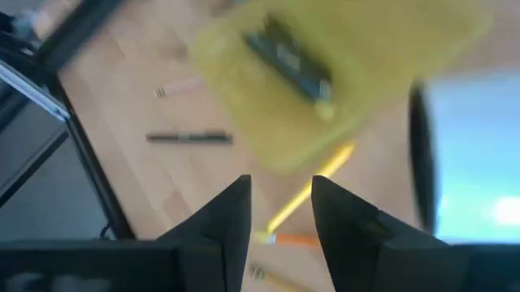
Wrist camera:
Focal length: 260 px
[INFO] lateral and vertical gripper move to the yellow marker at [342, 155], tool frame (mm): 82 to the right, 60 down
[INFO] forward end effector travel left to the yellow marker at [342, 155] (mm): 181
